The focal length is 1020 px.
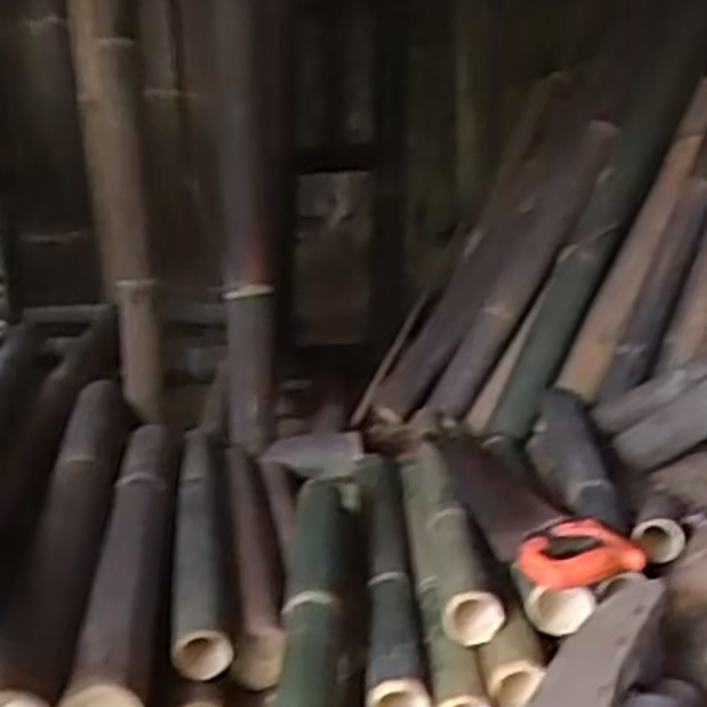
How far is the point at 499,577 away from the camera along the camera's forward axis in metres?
1.09

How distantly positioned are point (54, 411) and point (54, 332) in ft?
2.54

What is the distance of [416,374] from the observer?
1.84m

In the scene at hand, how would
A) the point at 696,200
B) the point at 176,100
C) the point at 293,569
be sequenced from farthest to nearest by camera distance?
the point at 176,100 → the point at 696,200 → the point at 293,569

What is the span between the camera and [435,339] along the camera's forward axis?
1.83 m

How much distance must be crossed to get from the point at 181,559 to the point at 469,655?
36.2cm

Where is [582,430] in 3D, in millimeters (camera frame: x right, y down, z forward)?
(312, 107, 1425)

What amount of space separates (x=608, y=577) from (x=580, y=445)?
1.171ft

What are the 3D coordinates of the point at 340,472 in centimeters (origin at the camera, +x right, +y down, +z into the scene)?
(-2.0, 18.2, 155.1)

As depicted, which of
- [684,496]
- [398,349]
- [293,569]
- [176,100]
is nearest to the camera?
[293,569]

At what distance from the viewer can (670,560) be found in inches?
45.13

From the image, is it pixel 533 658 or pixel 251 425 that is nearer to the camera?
pixel 533 658

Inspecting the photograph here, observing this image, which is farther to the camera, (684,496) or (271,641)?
(684,496)

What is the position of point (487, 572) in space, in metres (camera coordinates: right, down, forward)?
(0.146, 0.238, 1.108)

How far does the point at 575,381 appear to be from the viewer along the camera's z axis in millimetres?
1729

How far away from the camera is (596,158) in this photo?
1936mm

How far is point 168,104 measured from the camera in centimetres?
228.1

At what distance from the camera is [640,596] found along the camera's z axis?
1015 mm

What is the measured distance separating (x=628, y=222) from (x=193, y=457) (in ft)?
2.68

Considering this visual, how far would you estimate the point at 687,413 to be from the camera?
1568mm

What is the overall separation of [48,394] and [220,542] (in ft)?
1.97

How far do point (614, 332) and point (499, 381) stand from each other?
0.21 meters

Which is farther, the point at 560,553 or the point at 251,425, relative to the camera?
the point at 251,425
